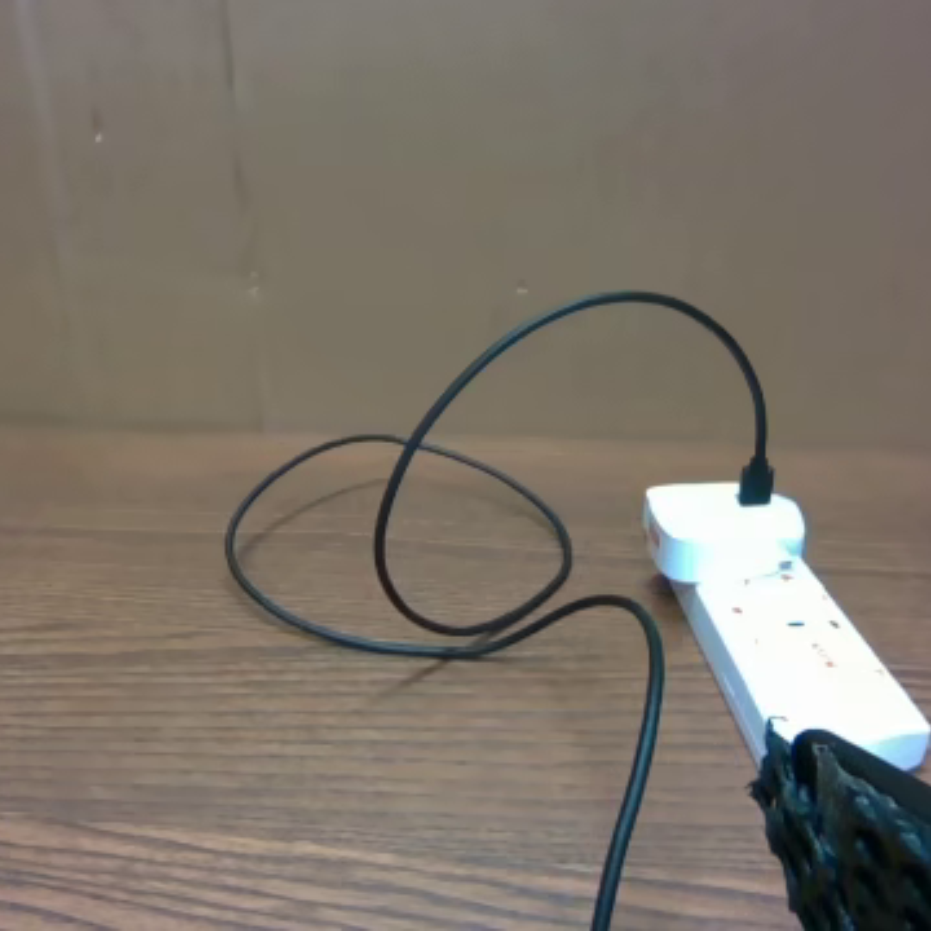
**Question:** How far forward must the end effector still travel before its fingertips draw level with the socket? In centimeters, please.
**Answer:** ~23.1 cm

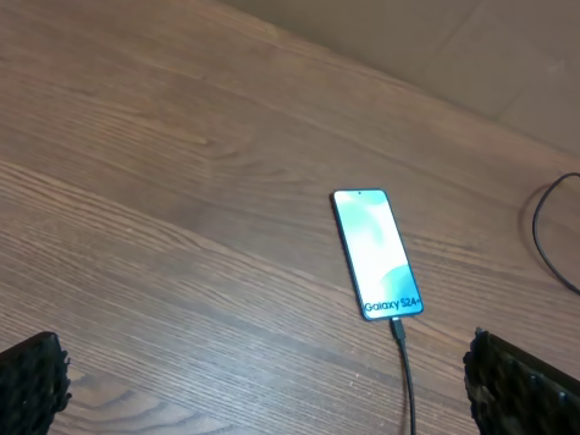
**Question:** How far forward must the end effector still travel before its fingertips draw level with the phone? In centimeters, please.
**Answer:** ~32.1 cm

